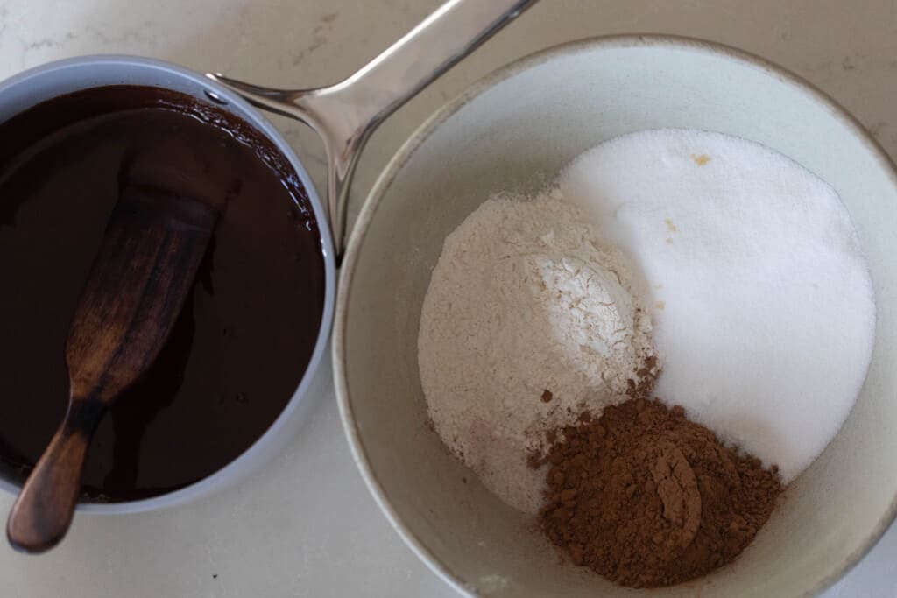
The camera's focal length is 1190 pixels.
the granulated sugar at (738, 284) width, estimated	93 millimetres
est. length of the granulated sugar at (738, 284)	147 millimetres
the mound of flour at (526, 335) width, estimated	93 millimetres
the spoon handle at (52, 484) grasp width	19 millimetres
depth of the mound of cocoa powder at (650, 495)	465 millimetres
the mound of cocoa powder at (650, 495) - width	97 millimetres
